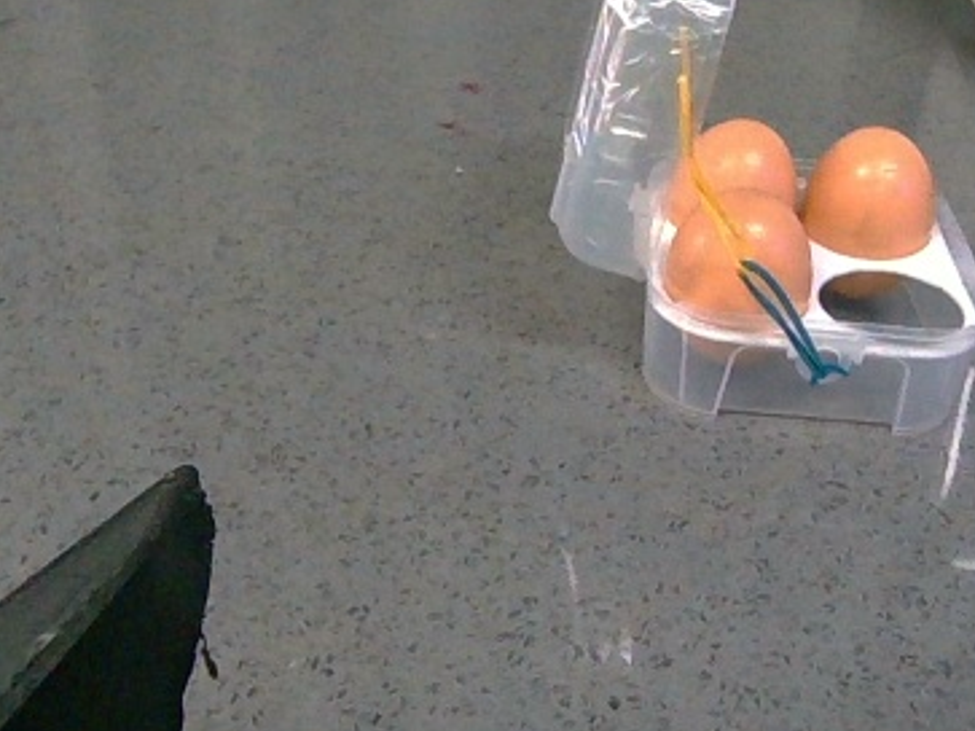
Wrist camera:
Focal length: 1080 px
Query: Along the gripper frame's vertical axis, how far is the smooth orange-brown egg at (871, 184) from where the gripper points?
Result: 70 mm down.
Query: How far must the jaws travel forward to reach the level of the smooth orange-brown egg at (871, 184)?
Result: About 224 mm.
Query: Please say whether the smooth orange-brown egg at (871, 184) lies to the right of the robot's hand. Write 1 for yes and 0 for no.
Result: 1
